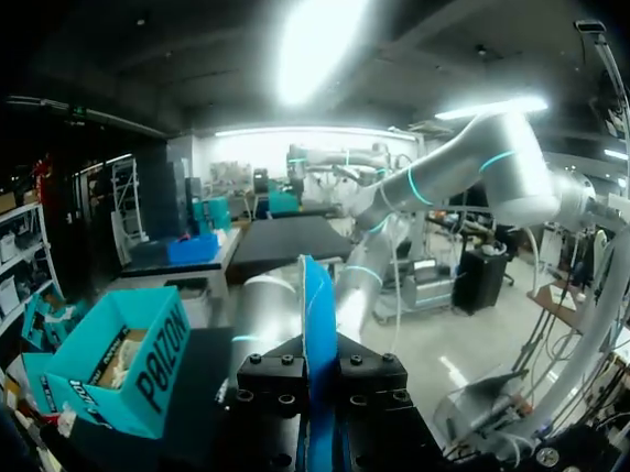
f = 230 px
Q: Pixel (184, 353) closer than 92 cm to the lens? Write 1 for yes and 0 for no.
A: 1
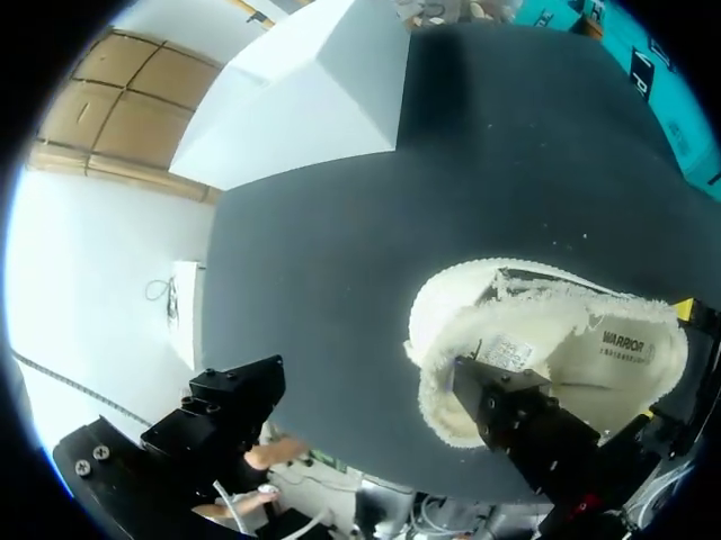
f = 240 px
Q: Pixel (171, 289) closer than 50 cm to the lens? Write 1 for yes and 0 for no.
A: 0
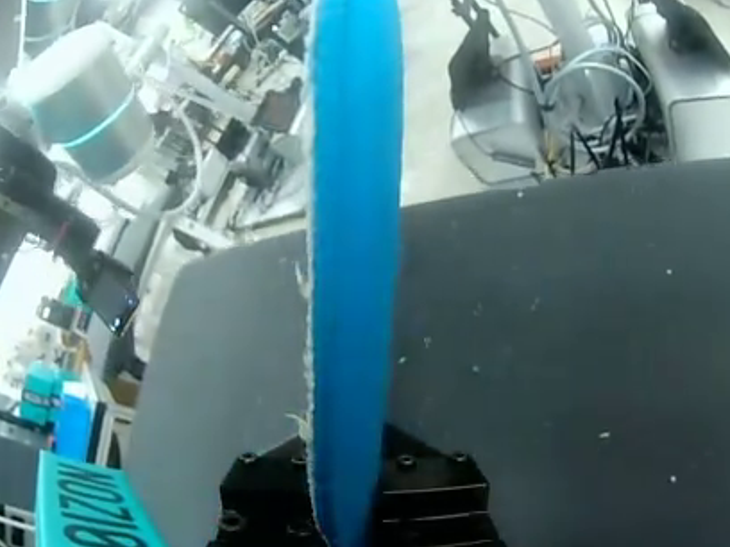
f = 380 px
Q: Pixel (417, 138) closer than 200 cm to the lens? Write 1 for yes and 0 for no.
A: 1
